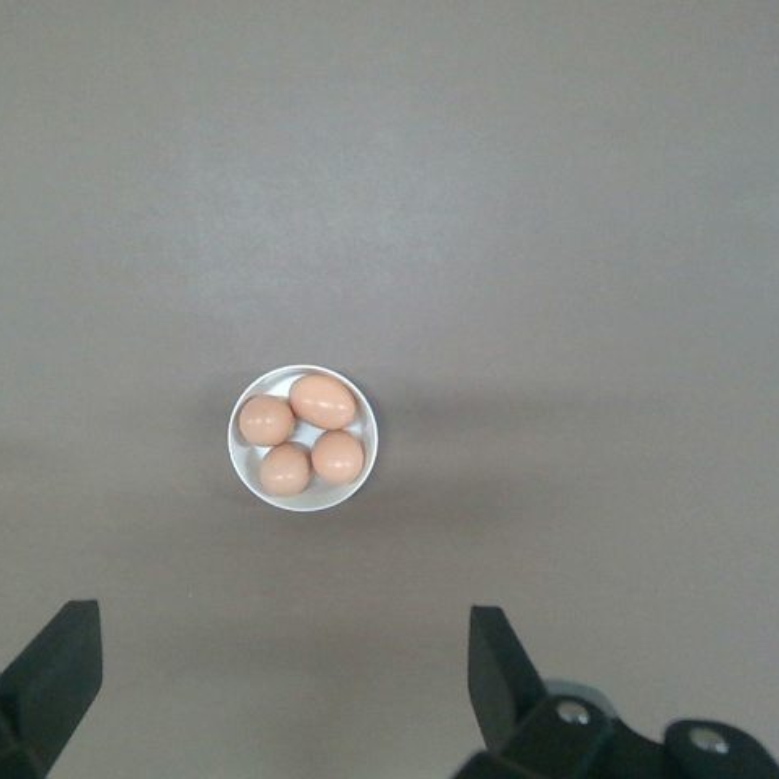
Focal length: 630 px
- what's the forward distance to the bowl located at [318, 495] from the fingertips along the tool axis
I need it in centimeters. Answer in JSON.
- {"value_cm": 34.4}
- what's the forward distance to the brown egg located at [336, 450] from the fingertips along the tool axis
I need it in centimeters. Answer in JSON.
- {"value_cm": 33.6}
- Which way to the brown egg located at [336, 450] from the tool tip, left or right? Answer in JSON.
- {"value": "right"}
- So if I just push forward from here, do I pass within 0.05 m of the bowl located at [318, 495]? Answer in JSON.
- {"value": false}
